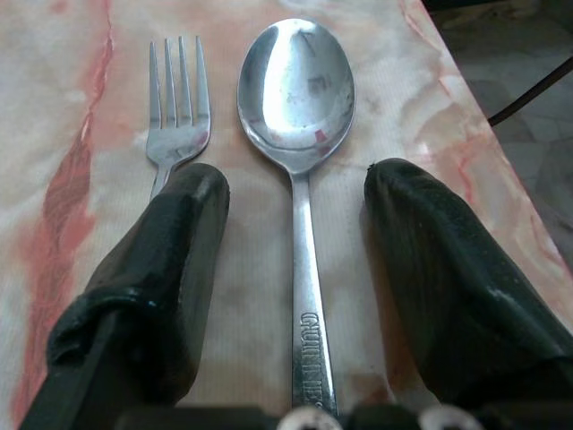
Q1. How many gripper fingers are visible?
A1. There are two gripper fingers.

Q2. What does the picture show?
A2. A metal fork and spoon lie on a pink and cream marble-patterned surface, with two dark gripper fingers in front of the camera.

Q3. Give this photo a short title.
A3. Gripper over fork and spoon

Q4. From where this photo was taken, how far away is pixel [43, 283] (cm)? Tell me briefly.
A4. The z-distance from the camera to pixel [43, 283] is 10.5cm.

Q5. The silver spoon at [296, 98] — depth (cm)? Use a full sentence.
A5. From the lens, the silver spoon at [296, 98] is about 12.0cm away.

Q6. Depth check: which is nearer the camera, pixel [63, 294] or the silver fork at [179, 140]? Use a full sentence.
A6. When pixel [63, 294] and the silver fork at [179, 140] are compared by distance to the camera, the closer is pixel [63, 294].

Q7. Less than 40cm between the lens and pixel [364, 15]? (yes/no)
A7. yes

